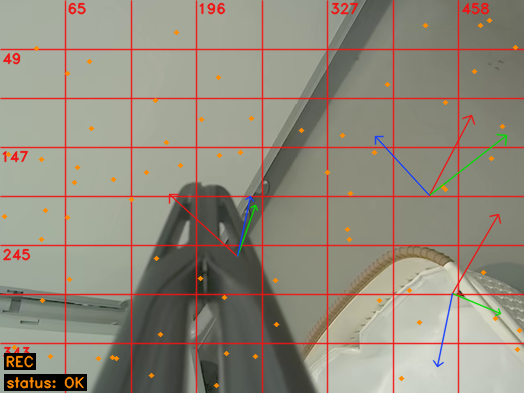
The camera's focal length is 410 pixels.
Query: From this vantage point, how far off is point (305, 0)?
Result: 72.3 cm from the camera.
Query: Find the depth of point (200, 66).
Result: Point (200, 66) sits about 74.1 cm away.
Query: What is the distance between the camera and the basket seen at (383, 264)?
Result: Roughly 48.2 cm.
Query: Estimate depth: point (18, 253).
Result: The camera is 88.2 cm from point (18, 253).
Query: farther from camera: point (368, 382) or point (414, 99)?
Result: Point (414, 99) is further away.
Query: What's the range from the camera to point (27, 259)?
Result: 90.2 cm or so.
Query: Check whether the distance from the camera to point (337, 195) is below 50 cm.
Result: Nope
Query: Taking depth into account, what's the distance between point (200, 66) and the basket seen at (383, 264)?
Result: Straight line: 47.6 cm.
